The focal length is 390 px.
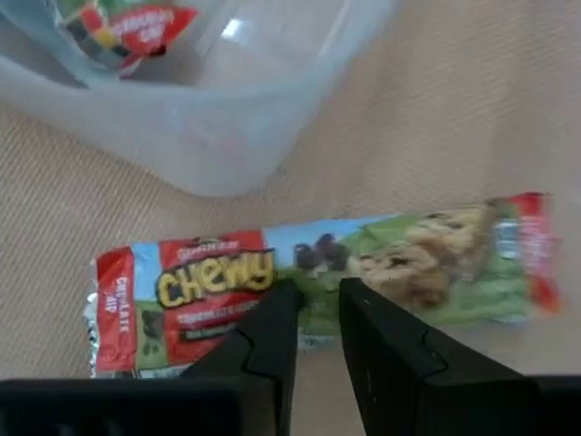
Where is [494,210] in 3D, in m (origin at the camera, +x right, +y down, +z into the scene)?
(0.060, -0.002, 0.117)

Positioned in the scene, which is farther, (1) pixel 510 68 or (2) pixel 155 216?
(1) pixel 510 68

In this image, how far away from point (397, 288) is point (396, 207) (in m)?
0.04

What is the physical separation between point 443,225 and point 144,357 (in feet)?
0.29

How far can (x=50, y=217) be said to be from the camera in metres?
0.12

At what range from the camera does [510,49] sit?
16.2cm

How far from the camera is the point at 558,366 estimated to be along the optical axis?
0.14 m

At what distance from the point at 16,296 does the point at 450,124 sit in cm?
16.0

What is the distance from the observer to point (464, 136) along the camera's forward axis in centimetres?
15.0

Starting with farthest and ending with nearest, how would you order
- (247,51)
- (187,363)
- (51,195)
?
(247,51) > (51,195) > (187,363)

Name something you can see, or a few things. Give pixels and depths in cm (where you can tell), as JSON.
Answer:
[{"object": "clear tub", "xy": [179, 121]}, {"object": "granola bar", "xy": [311, 291], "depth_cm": 10.3}]

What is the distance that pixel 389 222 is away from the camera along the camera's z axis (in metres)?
0.11

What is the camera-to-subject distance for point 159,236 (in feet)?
0.41

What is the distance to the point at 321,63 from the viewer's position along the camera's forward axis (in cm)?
14.6

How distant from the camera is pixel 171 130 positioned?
132mm

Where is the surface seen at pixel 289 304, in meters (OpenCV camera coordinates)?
(0.000, 0.019, 0.087)

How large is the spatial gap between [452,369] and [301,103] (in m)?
0.11

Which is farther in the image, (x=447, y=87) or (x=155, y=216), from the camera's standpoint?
(x=447, y=87)
